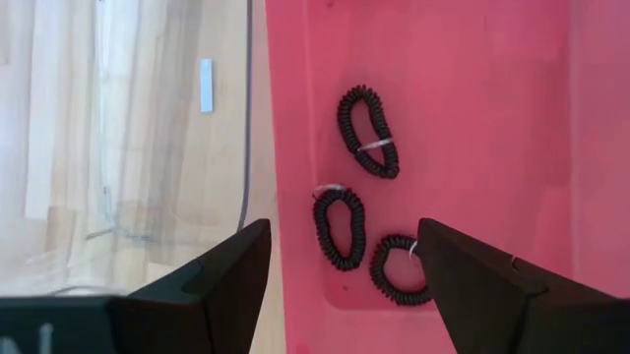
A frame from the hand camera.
From this vantage point, how far off is pixel column 330, row 322 (centimetres)?

The z-distance from the camera to pixel column 330, row 322 is 23.4 cm.

Verify: pixel column 45, row 175 has smaller depth from the camera than pixel column 346, row 151.

no

Is distance camera to pixel column 275, row 80 smaller than 10 cm?

no

Not the pixel distance, the real one: how far is pixel column 278, row 295 from pixel column 26, row 97 (centimetres)?

From pixel column 278, row 295 to pixel column 26, row 97 it is 26.5 cm.

the camera and pixel column 111, row 242 less than 55 cm apart?

yes

How much distance separates the camera from pixel column 278, row 295 (centimetres)?

Pixel column 278, row 295 lies at roughly 23.9 cm from the camera.

How much is the distance from pixel column 111, row 242 to pixel column 275, row 80 (centimetres)?

The segment joining pixel column 111, row 242 and pixel column 275, row 80 has a length of 18.8 cm.

